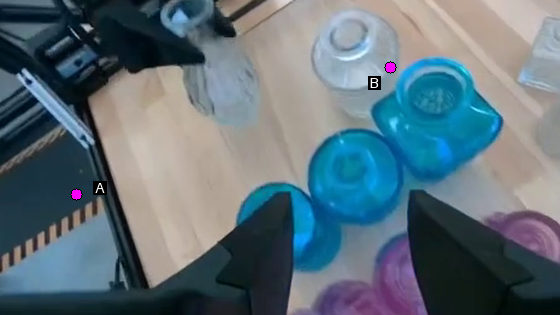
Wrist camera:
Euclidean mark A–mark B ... 170 cm
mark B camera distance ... 30 cm
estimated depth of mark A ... 170 cm
